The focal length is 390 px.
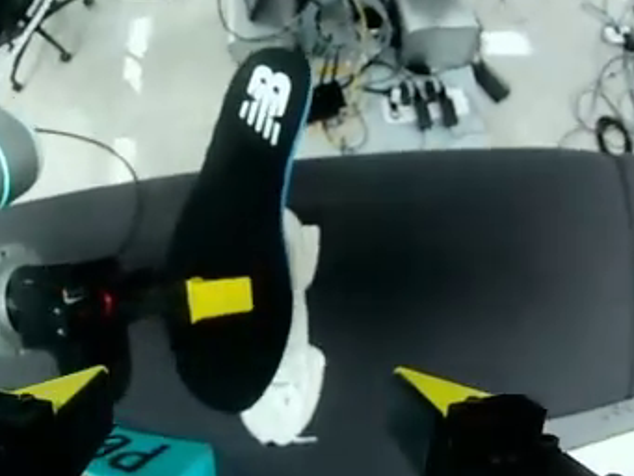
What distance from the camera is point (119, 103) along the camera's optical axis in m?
1.475

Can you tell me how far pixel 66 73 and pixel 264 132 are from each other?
6.372 ft

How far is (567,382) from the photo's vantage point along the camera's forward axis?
1.418 feet

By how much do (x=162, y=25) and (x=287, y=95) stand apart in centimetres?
167.2

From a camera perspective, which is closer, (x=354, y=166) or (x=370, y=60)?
(x=354, y=166)

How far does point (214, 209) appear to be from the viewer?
0.247m

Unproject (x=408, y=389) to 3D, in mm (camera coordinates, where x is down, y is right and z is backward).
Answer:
(41, 26, -100)

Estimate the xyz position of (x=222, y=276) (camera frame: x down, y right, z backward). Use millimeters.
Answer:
(25, -61, -247)

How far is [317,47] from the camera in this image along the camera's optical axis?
1172mm

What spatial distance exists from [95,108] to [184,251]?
1640 mm

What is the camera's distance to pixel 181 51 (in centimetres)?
146.6

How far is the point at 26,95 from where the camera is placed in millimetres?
1588

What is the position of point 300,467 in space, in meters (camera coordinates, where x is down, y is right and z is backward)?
(0.308, -0.012, -0.465)

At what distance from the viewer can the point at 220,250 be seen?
0.247 meters

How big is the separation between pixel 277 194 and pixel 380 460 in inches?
15.61

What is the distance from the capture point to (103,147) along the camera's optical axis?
1456mm

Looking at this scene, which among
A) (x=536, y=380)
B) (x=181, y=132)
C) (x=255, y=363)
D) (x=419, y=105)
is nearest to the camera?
(x=255, y=363)

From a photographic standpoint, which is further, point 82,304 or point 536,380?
point 536,380

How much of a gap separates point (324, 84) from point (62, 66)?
1.429 m

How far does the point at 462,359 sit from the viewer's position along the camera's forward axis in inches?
18.07

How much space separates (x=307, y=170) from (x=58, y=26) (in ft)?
6.937

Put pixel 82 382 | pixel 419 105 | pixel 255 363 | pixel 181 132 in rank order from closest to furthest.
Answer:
1. pixel 82 382
2. pixel 255 363
3. pixel 419 105
4. pixel 181 132

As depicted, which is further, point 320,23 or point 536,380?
point 320,23
